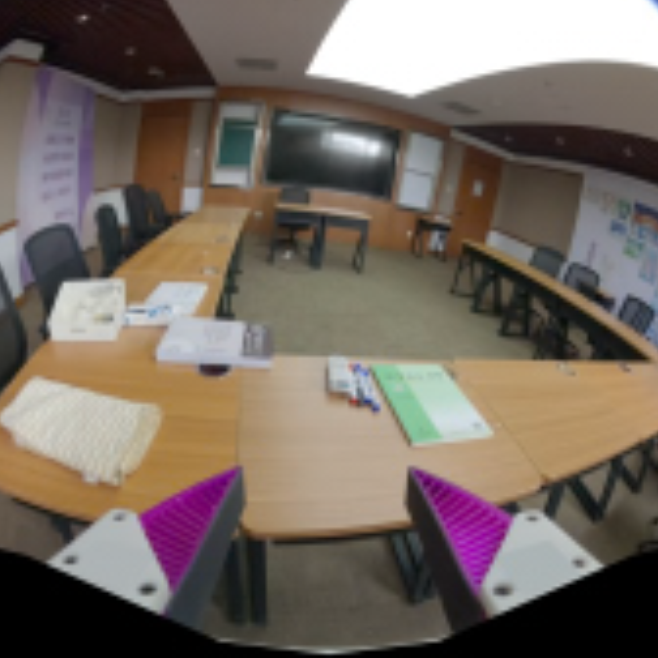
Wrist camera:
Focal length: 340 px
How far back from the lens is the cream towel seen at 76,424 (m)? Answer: 0.47
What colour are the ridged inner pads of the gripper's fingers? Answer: Magenta
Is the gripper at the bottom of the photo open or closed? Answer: Open
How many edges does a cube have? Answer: Twelve edges
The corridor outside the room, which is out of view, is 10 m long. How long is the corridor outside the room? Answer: The corridor is 10 m long.
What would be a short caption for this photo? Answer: Robot gripper in a meeting room
